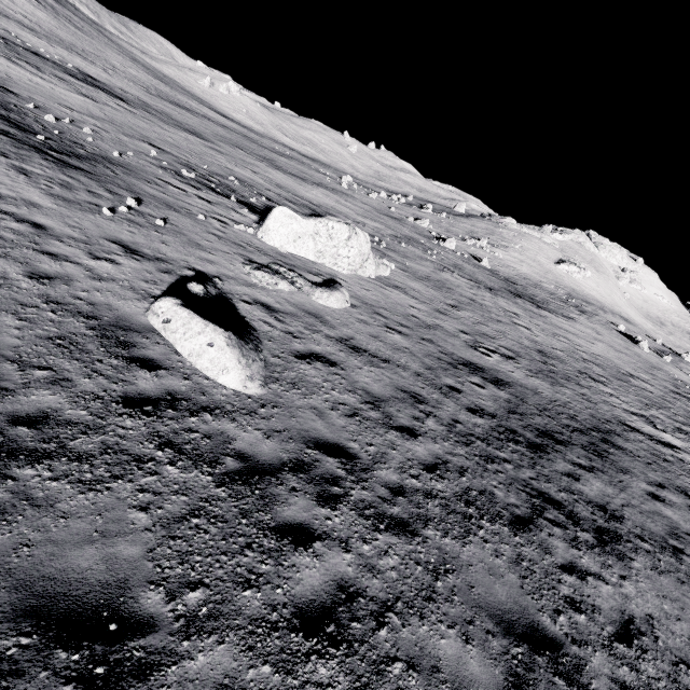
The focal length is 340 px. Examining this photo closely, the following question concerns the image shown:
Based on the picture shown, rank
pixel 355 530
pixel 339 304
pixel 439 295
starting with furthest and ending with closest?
pixel 439 295 → pixel 339 304 → pixel 355 530

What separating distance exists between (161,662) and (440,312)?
1915cm

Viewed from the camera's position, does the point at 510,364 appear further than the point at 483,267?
No

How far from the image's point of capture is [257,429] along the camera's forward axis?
6.26 metres

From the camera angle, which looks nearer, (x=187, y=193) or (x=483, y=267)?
(x=187, y=193)

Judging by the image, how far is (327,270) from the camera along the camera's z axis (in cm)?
1656

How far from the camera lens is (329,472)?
615 cm

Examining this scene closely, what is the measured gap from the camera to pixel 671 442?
693 inches

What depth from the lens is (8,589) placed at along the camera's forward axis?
10.5 ft

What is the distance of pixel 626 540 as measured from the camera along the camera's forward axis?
862 centimetres

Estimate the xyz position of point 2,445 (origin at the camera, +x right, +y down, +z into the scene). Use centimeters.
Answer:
(-418, 123, 421)

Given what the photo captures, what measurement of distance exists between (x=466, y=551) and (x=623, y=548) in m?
5.28

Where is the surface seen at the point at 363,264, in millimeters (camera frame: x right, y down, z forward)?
(1015, -4322, 18562)

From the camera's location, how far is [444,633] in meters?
4.60

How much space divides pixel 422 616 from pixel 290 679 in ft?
6.51

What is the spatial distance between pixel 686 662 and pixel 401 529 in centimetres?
568

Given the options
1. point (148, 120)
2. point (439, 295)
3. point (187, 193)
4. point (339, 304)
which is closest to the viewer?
point (339, 304)

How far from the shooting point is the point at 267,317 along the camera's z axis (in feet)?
32.8

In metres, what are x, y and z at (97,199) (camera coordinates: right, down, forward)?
(-8.15, -4.78, 11.37)

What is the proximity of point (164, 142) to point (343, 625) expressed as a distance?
28448 millimetres

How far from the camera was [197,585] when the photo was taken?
3857 mm

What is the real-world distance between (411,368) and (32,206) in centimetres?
1175
